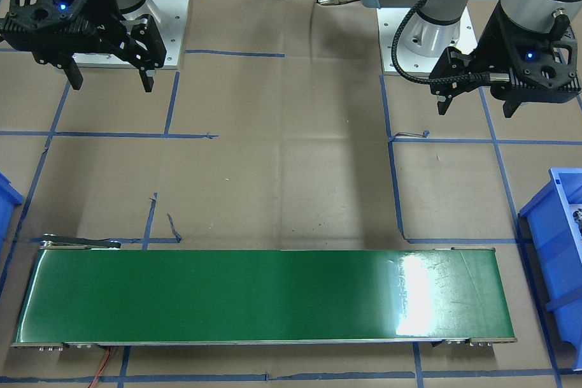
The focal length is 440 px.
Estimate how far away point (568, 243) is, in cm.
75.9
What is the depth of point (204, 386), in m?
0.72
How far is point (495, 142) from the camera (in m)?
0.99
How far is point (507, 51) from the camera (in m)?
0.47
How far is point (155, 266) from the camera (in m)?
0.75
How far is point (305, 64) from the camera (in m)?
1.09
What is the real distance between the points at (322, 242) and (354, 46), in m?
0.52
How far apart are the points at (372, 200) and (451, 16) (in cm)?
46.6
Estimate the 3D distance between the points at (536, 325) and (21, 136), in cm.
109.0
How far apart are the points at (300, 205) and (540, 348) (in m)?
0.50
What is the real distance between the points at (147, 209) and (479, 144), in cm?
71.8
